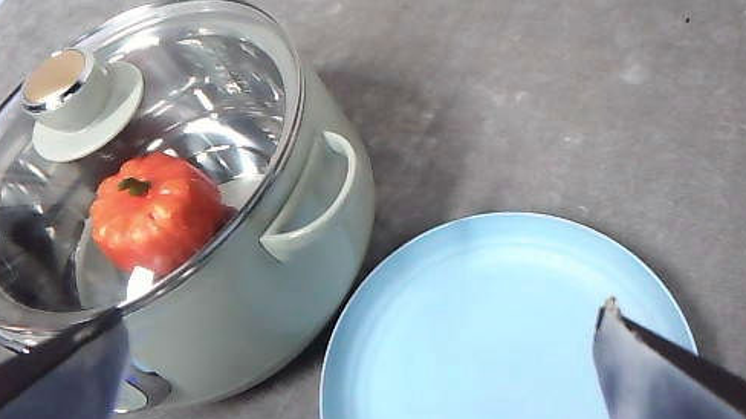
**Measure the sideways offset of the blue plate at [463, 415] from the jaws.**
2.2 in to the right.

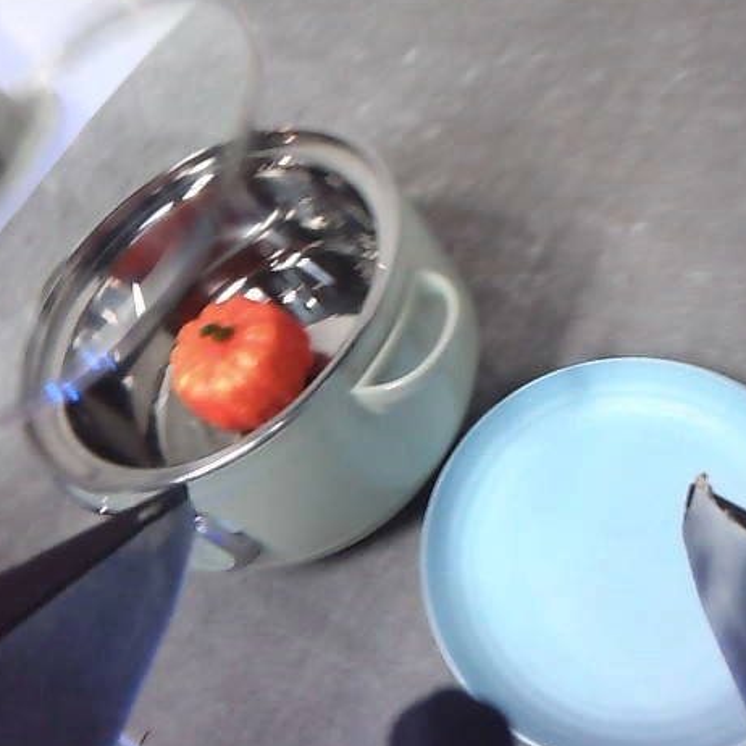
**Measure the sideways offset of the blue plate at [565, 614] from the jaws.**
2.4 in to the right.

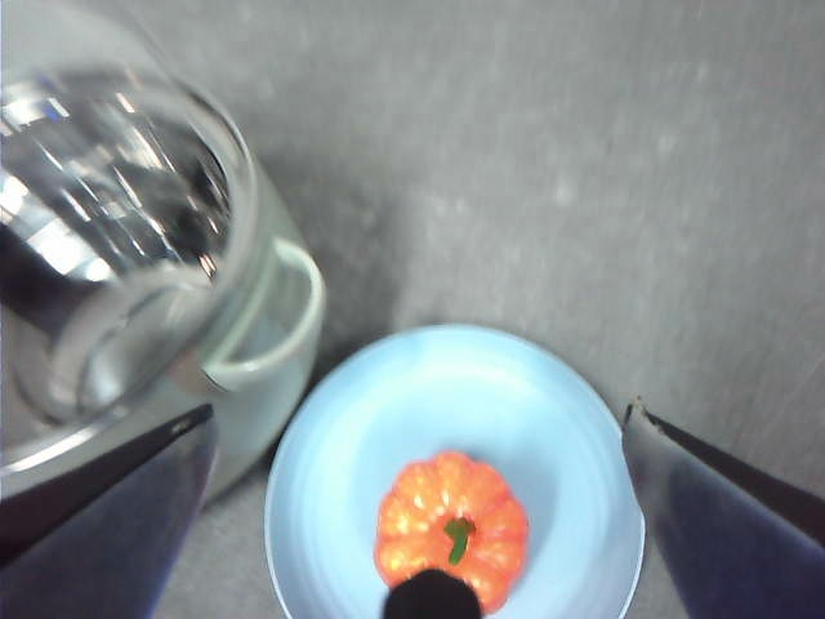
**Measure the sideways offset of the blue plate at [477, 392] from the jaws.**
1.3 in to the right.

